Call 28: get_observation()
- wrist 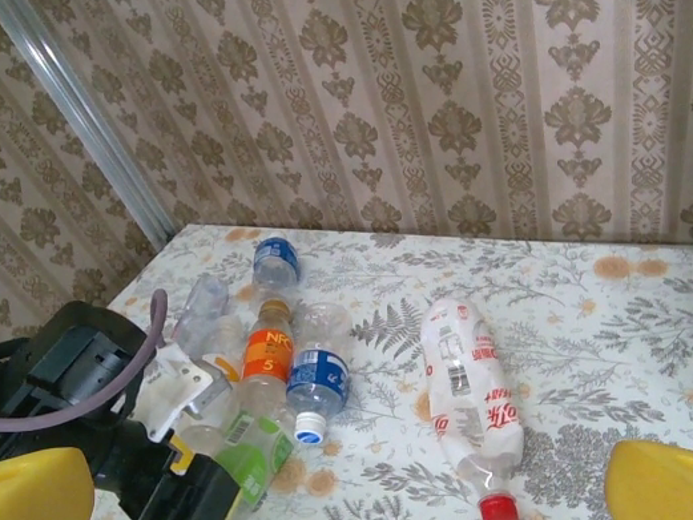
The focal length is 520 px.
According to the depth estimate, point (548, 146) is 0.61 m from the camera.
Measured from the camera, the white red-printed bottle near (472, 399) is 0.51 m away.
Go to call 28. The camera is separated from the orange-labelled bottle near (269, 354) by 0.59 m.
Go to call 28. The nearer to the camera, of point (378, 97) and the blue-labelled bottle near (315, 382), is the blue-labelled bottle near (315, 382).
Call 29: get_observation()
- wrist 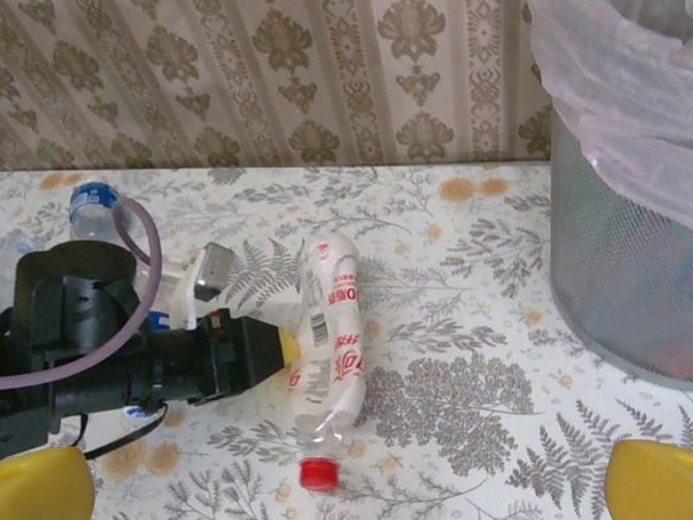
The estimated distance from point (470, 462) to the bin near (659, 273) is 0.20 m.
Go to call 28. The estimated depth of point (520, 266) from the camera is 0.66 m.
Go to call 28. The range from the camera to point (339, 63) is 0.66 m.
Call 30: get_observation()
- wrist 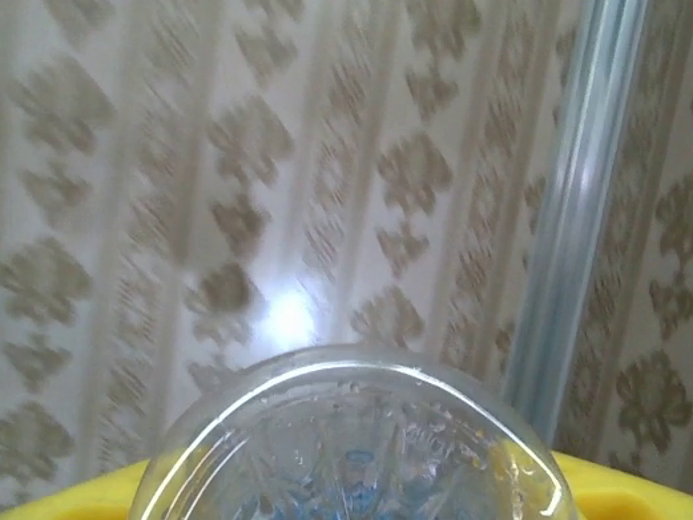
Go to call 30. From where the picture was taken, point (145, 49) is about 0.40 m away.
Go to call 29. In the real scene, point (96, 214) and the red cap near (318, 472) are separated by 0.43 m, point to point.
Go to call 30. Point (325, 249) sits 0.44 m from the camera.
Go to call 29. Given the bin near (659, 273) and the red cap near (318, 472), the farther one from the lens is the red cap.
